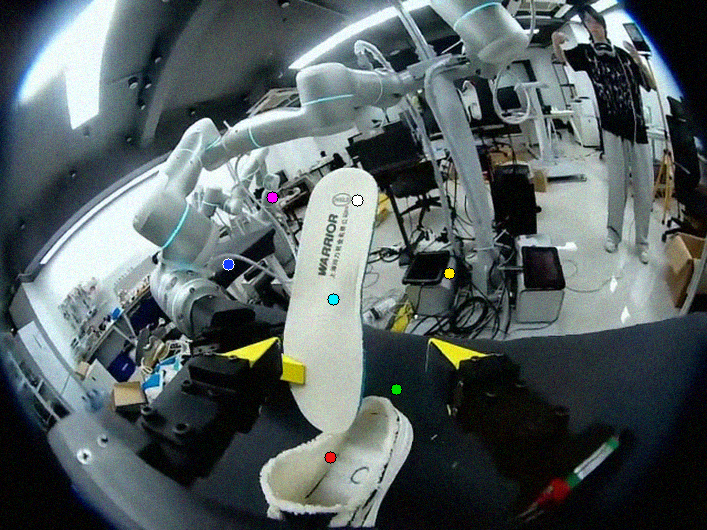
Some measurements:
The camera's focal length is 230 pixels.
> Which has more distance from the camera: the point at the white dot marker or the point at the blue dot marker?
The point at the blue dot marker.
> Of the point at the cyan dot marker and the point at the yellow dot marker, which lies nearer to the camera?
The point at the cyan dot marker.
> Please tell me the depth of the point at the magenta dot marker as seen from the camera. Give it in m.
About 1.777 meters.
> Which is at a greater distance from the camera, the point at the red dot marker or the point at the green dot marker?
The point at the green dot marker.
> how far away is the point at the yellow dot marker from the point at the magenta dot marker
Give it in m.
About 1.453 meters.
